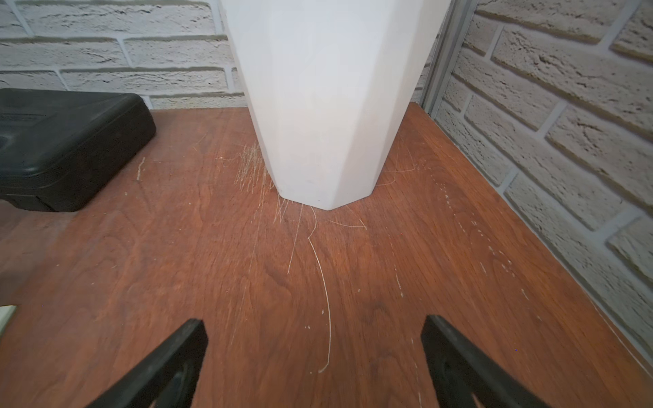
Q1. If you measured from the camera, would point <466, 171> or point <49, 241> be closer?
A1. point <49, 241>

Q2. Length of the straight line joining point <347, 21> and point <325, 163>, in m? Leave out the unit.
A2. 0.110

Q3. depth from camera for point <325, 163>
Report lengths in m. Leave out the unit.
A3. 0.229

Q4. Measure the straight-line distance from point <49, 241> to point <345, 136>. Report lengths in m. Leave out the unit.
A4. 0.328

Q5. For the log: distance between point <555, 160> and point <258, 130>, in m? Leave out the unit.
A5. 0.348

Q6. Tell me if point <347, 21> is farther away than point <258, 130>. (yes/no)
A6. No.

Q7. Depth check: is point <345, 136> in front of point <555, 160> from the camera's point of view? (yes/no)
A7. Yes.

